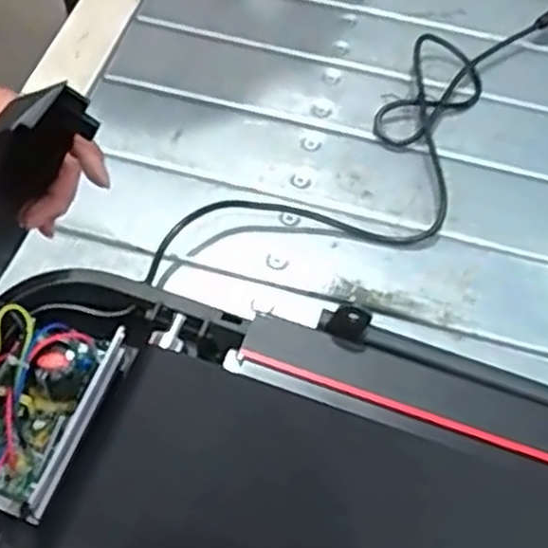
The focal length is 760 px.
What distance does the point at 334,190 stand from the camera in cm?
72.9

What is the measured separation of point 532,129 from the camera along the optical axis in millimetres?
834

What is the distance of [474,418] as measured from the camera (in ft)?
1.68

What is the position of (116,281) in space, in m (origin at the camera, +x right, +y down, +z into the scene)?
(-0.118, 0.005, 0.558)

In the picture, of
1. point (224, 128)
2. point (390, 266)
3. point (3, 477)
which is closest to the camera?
point (3, 477)

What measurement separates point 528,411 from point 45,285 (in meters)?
0.35

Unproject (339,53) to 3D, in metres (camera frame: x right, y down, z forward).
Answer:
(0.073, -0.248, 0.863)

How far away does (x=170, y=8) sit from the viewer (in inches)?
34.30

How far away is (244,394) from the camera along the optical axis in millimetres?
510

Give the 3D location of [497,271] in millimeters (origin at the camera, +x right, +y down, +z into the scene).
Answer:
(201, -2, 696)

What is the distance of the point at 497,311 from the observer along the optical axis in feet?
2.19

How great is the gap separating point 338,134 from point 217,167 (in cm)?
14.0

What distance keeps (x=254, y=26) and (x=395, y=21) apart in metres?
0.18

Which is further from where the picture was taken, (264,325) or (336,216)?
(336,216)

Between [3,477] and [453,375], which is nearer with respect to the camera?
[3,477]

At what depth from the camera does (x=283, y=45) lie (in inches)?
33.73

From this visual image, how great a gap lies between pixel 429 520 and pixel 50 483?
0.26 metres

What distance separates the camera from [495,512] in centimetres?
51.7

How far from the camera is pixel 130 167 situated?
721mm

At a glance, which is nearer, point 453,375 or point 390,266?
point 453,375

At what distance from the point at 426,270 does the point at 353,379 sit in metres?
0.20

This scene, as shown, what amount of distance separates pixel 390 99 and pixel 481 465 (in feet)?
1.45

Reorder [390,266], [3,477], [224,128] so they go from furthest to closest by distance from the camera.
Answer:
[224,128]
[390,266]
[3,477]
